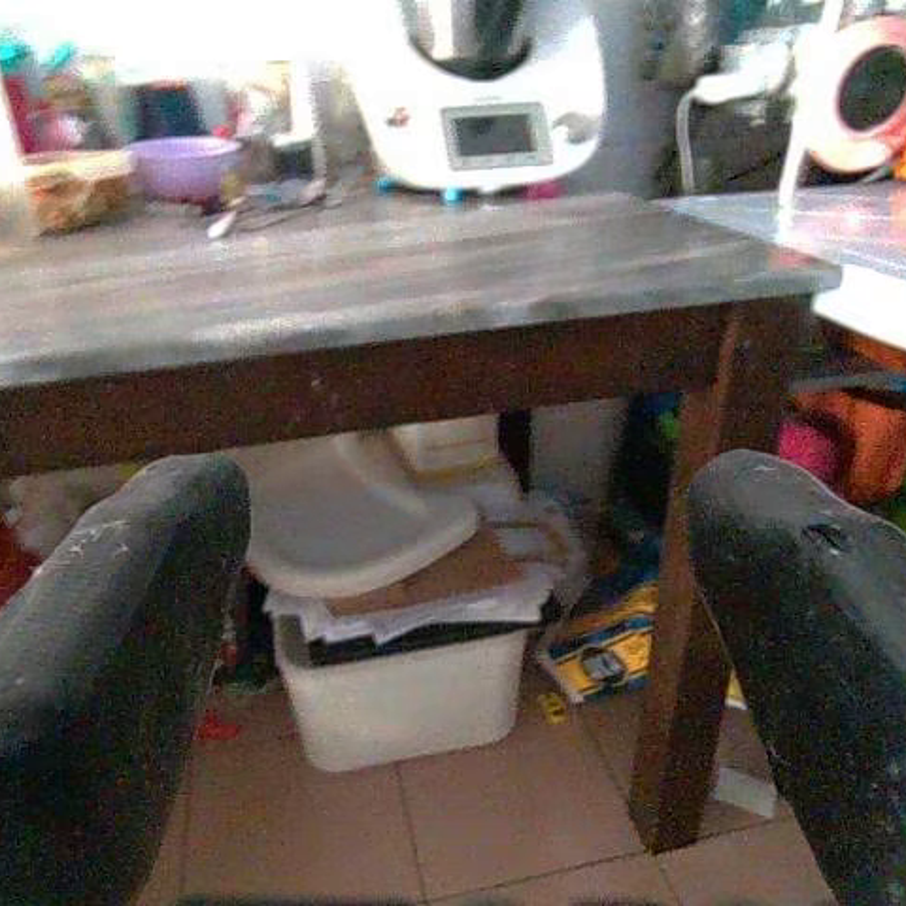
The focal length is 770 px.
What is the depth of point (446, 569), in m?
0.955
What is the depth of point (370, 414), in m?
0.524
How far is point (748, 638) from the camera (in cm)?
8.4
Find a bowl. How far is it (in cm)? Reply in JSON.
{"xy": [184, 168], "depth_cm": 85.5}
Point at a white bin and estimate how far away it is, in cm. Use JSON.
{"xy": [385, 708], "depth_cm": 95.4}
